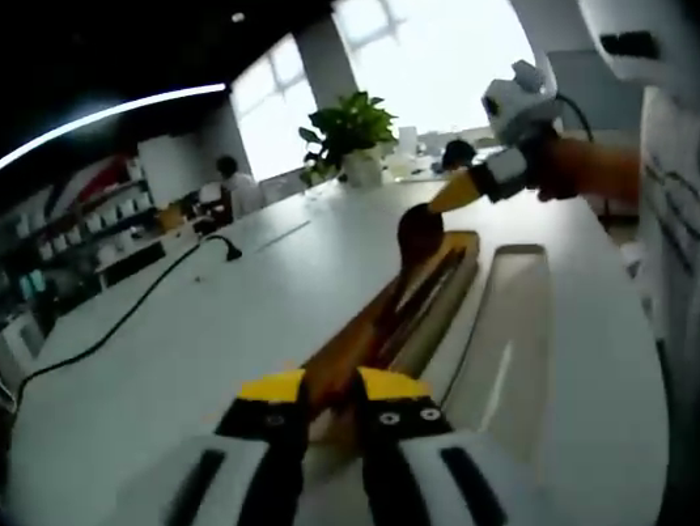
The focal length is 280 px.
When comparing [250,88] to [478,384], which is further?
[250,88]

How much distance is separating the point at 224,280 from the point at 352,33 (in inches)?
114.15

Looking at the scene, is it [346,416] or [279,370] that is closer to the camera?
[346,416]

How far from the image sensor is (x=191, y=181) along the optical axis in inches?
165.90

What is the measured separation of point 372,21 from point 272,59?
1.53 metres

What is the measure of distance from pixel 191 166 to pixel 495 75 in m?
4.87

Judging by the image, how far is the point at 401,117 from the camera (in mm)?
2340

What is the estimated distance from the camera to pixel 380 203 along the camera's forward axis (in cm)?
61.6

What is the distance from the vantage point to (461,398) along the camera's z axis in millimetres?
122

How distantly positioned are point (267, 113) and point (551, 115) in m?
3.88

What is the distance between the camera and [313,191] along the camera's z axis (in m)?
1.25

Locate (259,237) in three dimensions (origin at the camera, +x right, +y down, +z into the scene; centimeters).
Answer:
(-22.0, -6.2, 64.3)

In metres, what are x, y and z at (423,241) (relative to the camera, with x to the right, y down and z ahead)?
(0.062, -0.018, 0.226)

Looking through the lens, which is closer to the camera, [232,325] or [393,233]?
[232,325]

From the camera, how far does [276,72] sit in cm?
283.2

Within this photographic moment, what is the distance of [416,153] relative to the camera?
4.920 ft

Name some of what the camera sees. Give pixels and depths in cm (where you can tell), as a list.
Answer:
- potted plant [352, 149]: 94.7 cm
- black cable [114, 330]
- dark spoon [415, 228]: 22.5 cm

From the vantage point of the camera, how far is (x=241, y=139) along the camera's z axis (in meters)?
3.82
